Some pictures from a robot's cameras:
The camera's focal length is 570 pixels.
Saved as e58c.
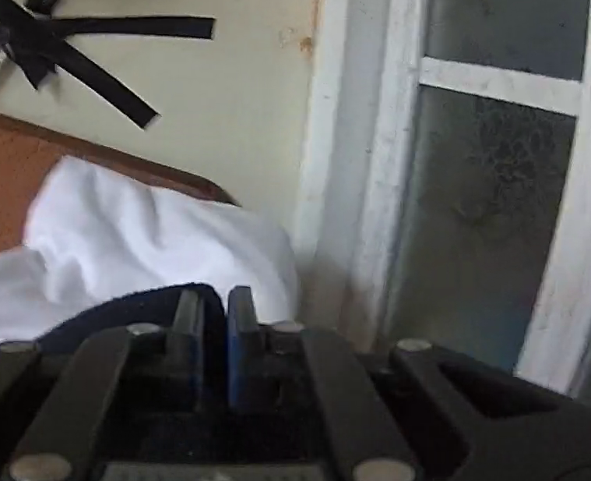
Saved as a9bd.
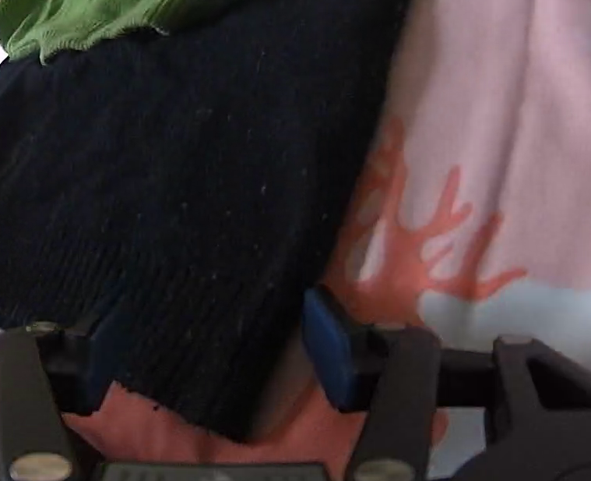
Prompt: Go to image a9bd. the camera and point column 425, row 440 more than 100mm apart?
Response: no

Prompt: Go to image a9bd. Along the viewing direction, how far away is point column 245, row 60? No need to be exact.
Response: approx. 248mm

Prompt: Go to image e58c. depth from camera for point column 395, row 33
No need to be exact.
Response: approx. 514mm

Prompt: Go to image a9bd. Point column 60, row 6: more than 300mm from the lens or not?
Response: yes

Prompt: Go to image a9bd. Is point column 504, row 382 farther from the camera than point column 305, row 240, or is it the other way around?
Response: point column 305, row 240

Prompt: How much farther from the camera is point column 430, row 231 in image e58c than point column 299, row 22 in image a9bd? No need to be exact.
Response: 282mm

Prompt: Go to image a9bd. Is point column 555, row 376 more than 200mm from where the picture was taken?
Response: no

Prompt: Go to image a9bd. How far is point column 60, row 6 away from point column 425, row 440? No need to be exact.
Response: approx. 435mm

